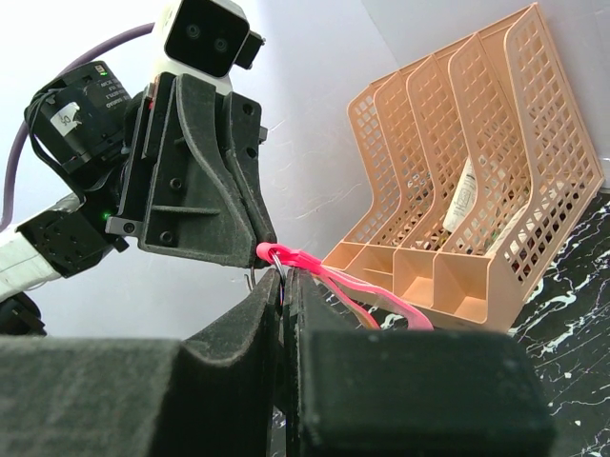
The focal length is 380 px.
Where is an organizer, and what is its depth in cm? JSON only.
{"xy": [488, 100], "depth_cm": 53.9}
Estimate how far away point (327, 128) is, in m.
0.79
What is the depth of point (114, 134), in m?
0.26
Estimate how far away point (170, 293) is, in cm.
80.1
